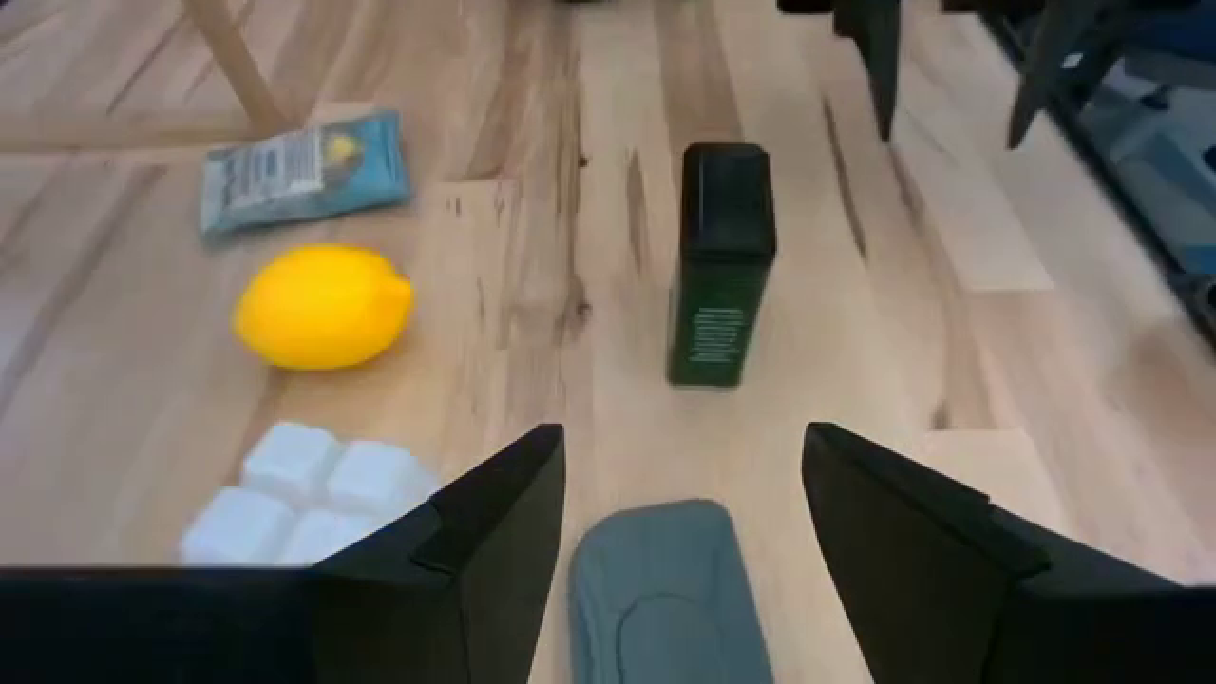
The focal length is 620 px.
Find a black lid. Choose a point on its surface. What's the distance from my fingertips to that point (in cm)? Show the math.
Where the fingertips would meet: at (670, 457), depth: about 11.0 cm
Black lid: at (728, 230), depth: about 20.7 cm
Ahead = object depth - fingertip depth = 20.7 - 11.0 = 9.7 cm
Right of the fingertips: about 2.8 cm
Down from the fingertips: about -5.9 cm
Distance = sqrt(ahead^2 + right^2 + down^2) = sqrt(9.7^2 + 2.8^2 + (-5.9)^2) = 11.7 cm
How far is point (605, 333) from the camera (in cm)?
29.7
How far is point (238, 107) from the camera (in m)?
0.398
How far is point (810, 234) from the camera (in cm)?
33.8
